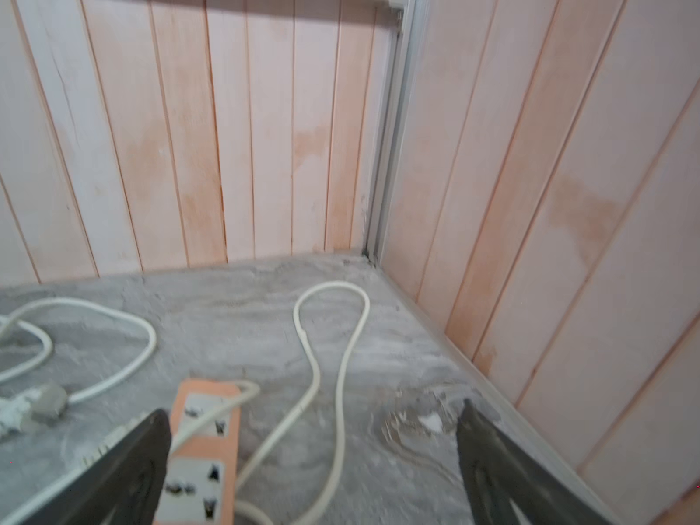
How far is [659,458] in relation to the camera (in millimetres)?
253

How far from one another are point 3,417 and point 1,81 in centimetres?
35.6

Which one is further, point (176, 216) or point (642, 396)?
point (176, 216)

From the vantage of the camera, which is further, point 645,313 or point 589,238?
point 589,238

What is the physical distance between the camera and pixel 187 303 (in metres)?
0.38

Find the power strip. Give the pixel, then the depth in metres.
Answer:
(204, 436), 0.189 metres

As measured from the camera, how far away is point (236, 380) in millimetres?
287

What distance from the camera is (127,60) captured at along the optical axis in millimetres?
340

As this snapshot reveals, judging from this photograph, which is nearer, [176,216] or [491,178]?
[491,178]

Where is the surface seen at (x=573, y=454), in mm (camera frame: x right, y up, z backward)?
(203, -165, -299)

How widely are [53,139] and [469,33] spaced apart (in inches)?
21.52

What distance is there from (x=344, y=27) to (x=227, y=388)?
464 mm

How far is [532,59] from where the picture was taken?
1.034 ft

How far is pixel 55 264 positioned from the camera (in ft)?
1.28

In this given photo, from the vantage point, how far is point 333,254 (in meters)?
0.56

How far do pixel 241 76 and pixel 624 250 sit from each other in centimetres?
46.1

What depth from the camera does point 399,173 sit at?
50.6cm

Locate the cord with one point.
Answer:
(344, 366)

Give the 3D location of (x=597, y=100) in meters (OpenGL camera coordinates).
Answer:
(0.207, 0.127, -0.273)
